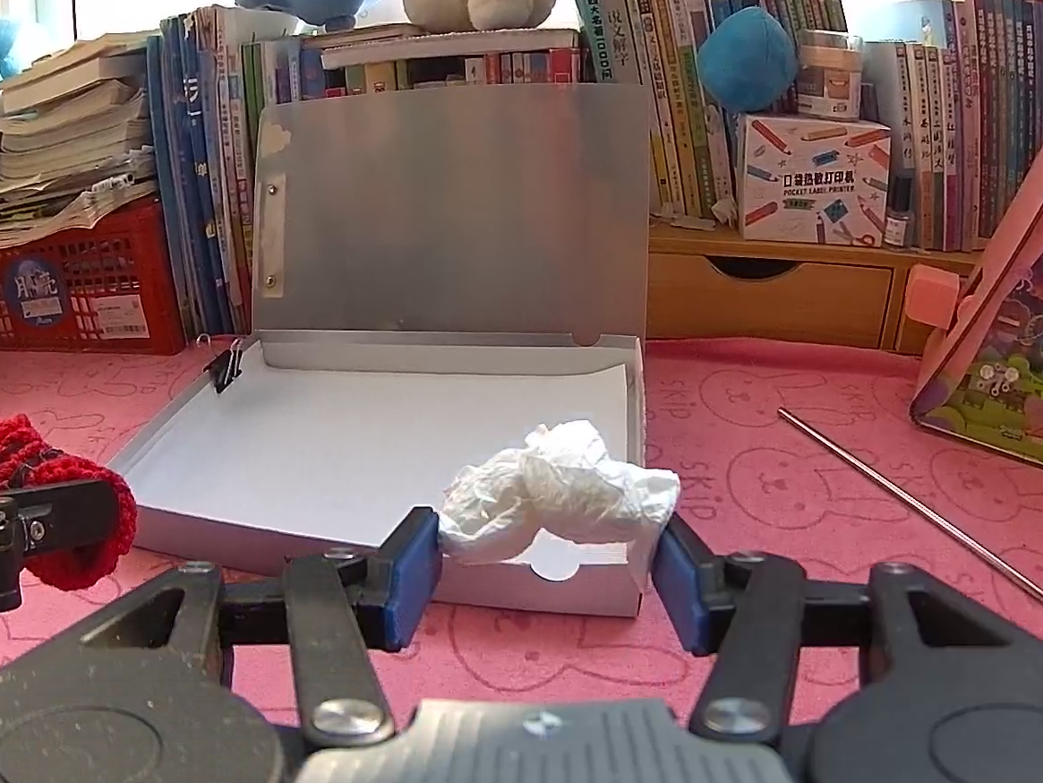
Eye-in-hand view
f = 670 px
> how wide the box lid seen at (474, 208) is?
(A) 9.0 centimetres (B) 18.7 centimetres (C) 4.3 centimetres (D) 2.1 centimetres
B
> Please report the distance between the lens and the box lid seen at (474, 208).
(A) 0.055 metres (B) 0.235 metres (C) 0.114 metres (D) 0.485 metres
D
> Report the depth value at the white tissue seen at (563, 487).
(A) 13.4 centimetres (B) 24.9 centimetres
A
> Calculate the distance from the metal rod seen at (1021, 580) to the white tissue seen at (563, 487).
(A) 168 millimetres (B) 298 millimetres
B
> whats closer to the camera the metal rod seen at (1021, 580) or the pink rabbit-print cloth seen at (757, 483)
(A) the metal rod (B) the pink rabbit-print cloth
A
